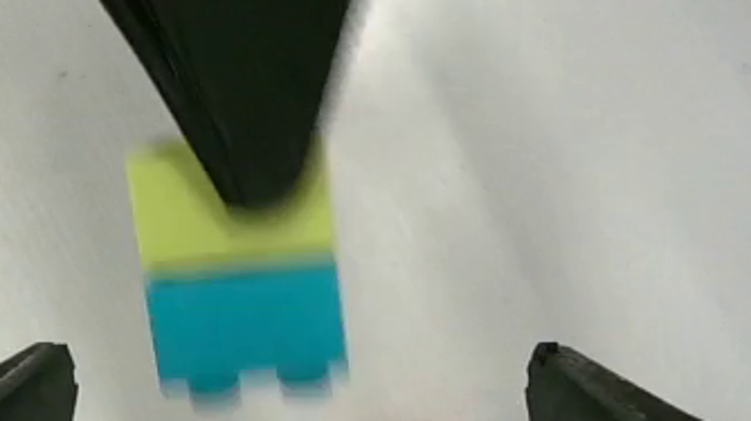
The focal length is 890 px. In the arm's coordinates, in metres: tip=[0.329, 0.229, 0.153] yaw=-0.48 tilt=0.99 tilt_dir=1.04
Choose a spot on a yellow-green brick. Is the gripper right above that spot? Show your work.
Yellow-green brick: pixel (185, 226)
Where the gripper would land: (296, 363)
Error right in the image ≈ -0.018 m
Error up in the image ≈ 0.022 m
Image right, in the arm's axes = (cos(yaw), sin(yaw)) = (cos(-0.48), sin(-0.48)) = (0.887, -0.462)
Image up, in the arm's axes = (-sin(yaw), cos(yaw)) = (0.462, 0.887)
Move = error right · image right + error up · image up = -0.018 · (0.887, -0.462) + 0.022 · (0.462, 0.887) = (-0.006, 0.028) m
Goal = tip + move = (0.329, 0.229) + (-0.006, 0.028) = (0.323, 0.257) m
Distance to move = √((-0.006)² + 0.028²) = 0.029 m
Lined up (within 0.02 m)? 0.029 ≥ 0.02, so no
